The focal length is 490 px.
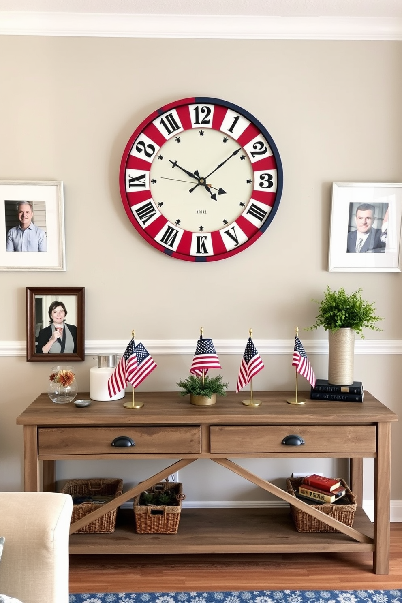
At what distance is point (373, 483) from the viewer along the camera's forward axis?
2.63 metres

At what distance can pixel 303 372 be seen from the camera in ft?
7.38

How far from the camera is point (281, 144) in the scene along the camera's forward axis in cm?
250

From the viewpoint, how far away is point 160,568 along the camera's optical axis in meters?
2.19

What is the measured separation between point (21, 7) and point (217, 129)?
3.56 feet

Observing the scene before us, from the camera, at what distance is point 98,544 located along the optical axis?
2.15 m

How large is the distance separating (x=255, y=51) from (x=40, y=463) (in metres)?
2.23

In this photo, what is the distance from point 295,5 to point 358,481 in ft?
7.78

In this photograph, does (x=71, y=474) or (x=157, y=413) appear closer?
(x=157, y=413)

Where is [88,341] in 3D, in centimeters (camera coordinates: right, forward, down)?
(-58, 253, 20)

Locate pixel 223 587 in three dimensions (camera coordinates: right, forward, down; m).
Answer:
(0.10, 2.06, 1.20)

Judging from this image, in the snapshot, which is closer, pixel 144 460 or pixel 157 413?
pixel 157 413

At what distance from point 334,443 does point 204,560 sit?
0.81 m

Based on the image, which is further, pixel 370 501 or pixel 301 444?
pixel 370 501

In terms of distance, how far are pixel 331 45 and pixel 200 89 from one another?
69 cm

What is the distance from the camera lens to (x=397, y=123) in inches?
98.6

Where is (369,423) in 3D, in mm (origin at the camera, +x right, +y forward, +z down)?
(728, 2121, 526)

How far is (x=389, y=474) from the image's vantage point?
2.13m

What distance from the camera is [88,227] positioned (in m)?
2.49

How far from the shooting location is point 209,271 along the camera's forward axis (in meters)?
2.53

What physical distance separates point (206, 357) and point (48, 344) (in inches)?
33.1
